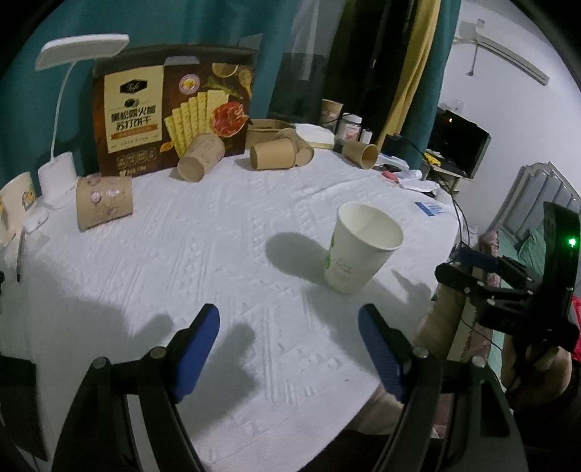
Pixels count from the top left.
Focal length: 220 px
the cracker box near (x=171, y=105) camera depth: 31.5 cm
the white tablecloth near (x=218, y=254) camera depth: 25.7 cm
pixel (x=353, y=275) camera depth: 22.2 cm
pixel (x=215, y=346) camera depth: 17.6 cm
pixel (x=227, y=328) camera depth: 19.2 cm
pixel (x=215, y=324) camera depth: 11.0 cm
